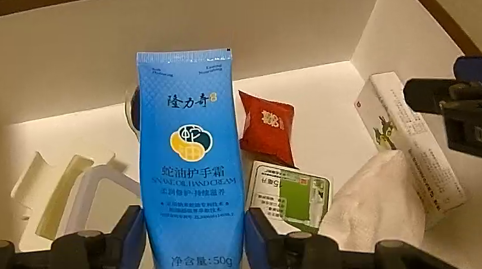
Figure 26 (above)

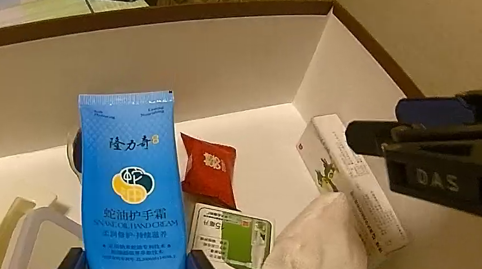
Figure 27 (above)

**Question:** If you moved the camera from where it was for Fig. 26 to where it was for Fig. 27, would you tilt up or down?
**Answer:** Up.

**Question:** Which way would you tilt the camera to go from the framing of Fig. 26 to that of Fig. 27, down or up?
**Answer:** Up.

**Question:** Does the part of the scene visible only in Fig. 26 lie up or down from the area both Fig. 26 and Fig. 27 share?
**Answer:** Down.

